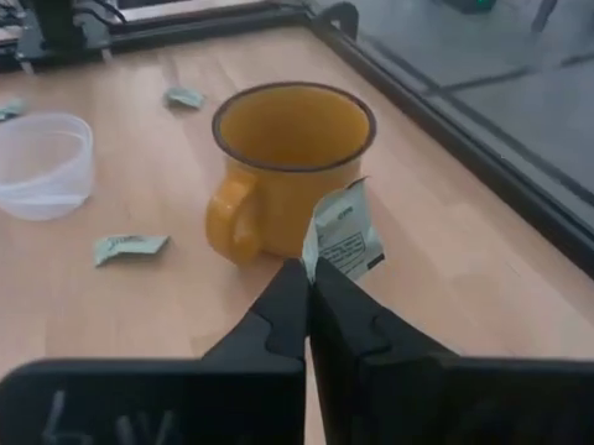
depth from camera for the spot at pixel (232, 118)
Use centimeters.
The camera is 29.3cm from the spot at pixel (232, 118).
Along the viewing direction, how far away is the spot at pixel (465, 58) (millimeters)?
Somewhere near 2578mm.
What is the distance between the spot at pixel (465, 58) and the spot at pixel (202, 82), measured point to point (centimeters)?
The distance is about 251.1cm.
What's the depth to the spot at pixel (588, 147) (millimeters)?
It's about 1939mm away.
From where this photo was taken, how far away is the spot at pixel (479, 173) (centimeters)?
The depth is 38.7cm.
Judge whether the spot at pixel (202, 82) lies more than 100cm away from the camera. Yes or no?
No
